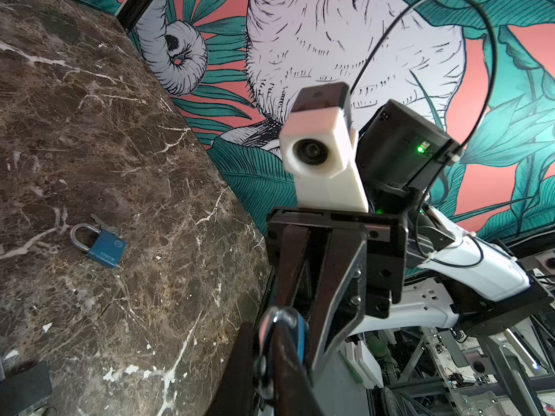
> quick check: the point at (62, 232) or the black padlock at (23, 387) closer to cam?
black padlock at (23, 387)
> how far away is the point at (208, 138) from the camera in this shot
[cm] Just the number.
67.9
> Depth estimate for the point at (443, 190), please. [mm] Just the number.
627
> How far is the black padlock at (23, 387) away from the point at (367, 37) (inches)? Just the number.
28.7
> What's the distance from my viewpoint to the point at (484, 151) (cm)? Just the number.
57.5
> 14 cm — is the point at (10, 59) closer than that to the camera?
No
